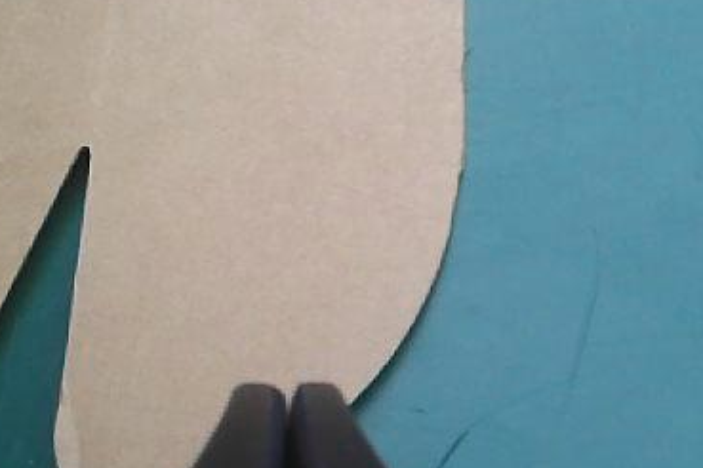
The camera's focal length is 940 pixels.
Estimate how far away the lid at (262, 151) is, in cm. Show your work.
Physical size ≈ 9.6 cm
Edge pixels: (96, 132), (457, 174)
Size in pixels = √((457 − 96)² + (174 − 132)²) = 363 px
Distance from the camera = focal length × physical size ÷ size in pixels = 940 × 9.6 ÷ 363 = 24.9 cm
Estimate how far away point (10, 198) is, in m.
0.247
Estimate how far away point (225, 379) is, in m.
0.222
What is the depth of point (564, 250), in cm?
22.6
